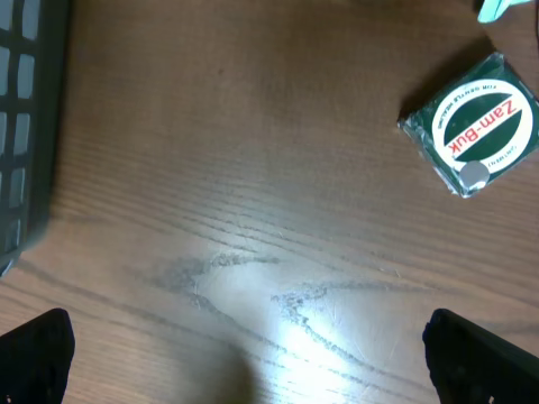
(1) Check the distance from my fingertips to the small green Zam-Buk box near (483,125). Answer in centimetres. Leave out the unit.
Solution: 20.2
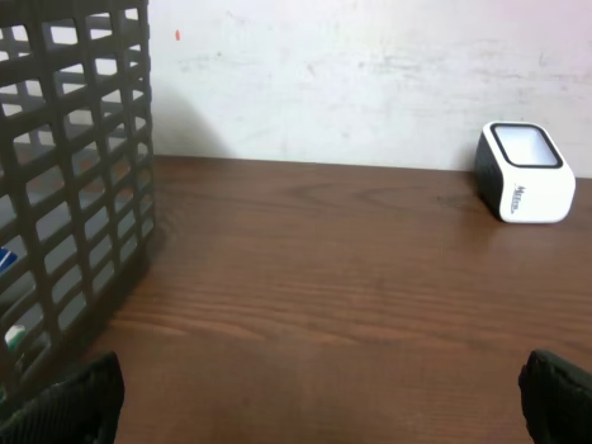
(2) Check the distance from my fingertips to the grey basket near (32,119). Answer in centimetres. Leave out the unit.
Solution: 18.8
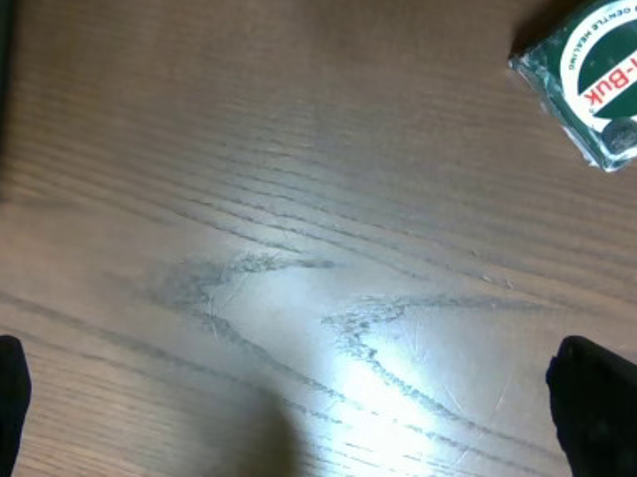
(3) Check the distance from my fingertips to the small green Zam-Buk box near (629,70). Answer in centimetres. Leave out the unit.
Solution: 20.0
